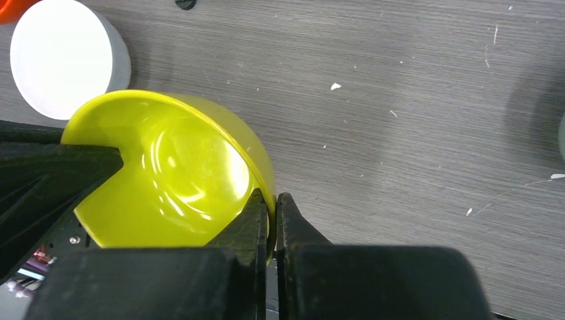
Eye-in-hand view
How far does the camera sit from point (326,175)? 31.2 cm
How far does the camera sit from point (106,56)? 27.4 cm
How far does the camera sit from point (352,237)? 31.3 cm
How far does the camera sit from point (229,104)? 32.3 cm
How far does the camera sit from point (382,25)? 28.8 cm
